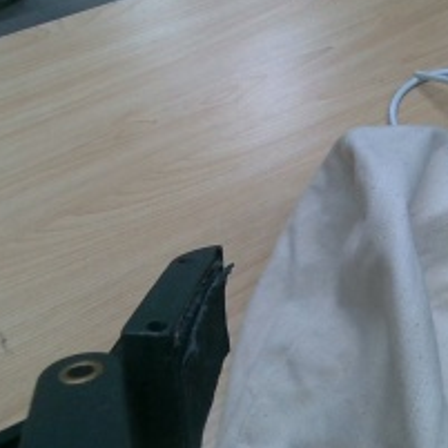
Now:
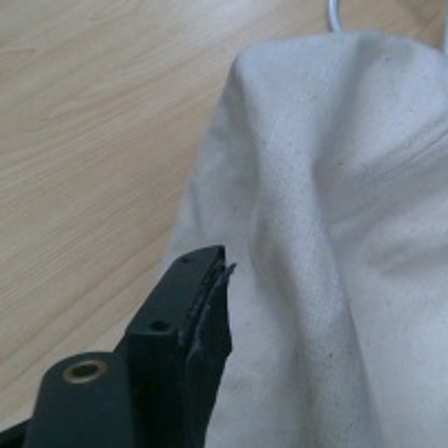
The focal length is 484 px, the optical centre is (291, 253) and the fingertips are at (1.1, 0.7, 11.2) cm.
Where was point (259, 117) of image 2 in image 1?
[369, 171]
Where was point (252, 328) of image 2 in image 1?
[335, 333]
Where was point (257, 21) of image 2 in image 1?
[334, 116]
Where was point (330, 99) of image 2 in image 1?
[416, 166]
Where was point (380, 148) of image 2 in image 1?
[441, 207]
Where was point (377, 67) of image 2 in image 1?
[442, 152]
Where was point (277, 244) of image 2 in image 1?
[379, 252]
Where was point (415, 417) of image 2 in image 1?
out of view
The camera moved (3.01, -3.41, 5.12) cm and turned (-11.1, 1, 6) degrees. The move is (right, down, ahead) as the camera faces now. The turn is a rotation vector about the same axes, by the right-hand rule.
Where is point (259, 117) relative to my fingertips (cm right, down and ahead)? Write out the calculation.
Same point in image 1: (369, 171)
Lens distortion: small
Without the rotation = (369, 171) rotated by (11.1, -1, -6) degrees = (350, 63)
Parallax in x = 350 - 259 = 91 px
Pixels from centre = 350 - 291 = 59 px
Depth = (focal length * move right - pixels from centre * move ahead) / parallax = (484 * 3.01 - 59 * 5.12) / 91 = (1456.84 - 302.08) / 91 = 1154.76 / 91 = 12.7 cm
Right of the camera = (x - centre x) * depth / focal length = (259 - 291) * 12.7 / 484 = -0.8 cm
Down from the camera = (y - centre y) * depth / focal length = (117 - 253) * 12.7 / 484 = -3.6 cm
From the fingertips = (right, down, depth) - fingertips = (-0.8, -3.6, 12.7) - (1.1, 0.7, 11.2) = (-1.9, -4.3, 1.5) cm
If I closed now, would that point be between the fingertips? no
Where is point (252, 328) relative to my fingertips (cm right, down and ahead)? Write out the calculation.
Same point in image 1: (335, 333)
Lens distortion: small
Without the rotation = (335, 333) rotated by (11.1, -1, -6) degrees = (329, 234)
Parallax in y = 234 - 328 = -94 px
Pixels from centre = 234 - 253 = -19 px
Depth = (focal length * move down - pixels from centre * move ahead) / parallax = (484 * (-3.41) - (-19) * 5.12) / (-94) = (-1650.44 - (-97.28)) / (-94) = -1553.16 / (-94) = 16.5 cm
Right of the camera = (x - centre x) * depth / focal length = (252 - 291) * 16.5 / 484 = -1.3 cm
Down from the camera = (y - centre y) * depth / focal length = (328 - 253) * 16.5 / 484 = 2.6 cm
From the fingertips = (right, down, depth) - fingertips = (-1.3, 2.6, 16.5) - (1.1, 0.7, 11.2) = (-2.4, 1.9, 5.3) cm
If I closed now, would that point be between the fingertips? no
